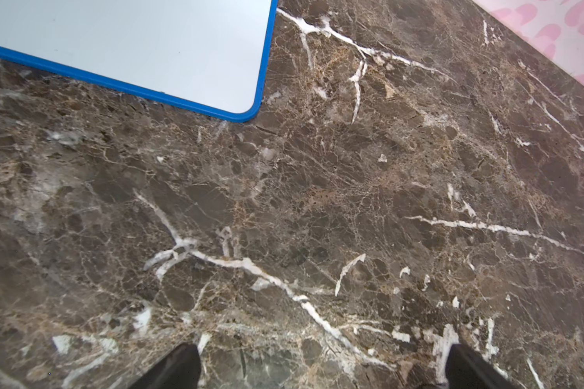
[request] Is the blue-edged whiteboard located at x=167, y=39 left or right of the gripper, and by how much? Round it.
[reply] 12 cm to the left, approximately.
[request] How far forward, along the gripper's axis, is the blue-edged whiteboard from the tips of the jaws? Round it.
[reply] 18 cm along the approach axis.
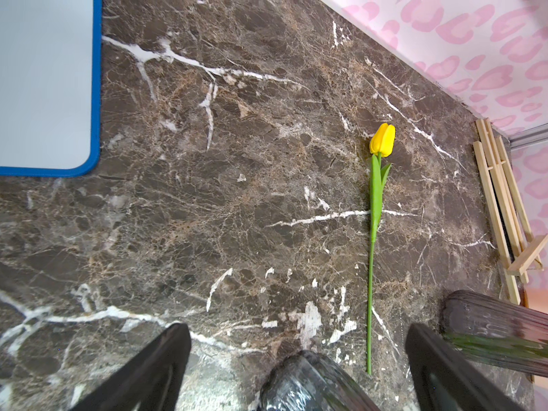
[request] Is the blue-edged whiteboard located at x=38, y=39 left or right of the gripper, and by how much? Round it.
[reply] 21 cm to the left, approximately.
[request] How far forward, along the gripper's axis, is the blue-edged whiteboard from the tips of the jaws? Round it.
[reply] 16 cm along the approach axis.
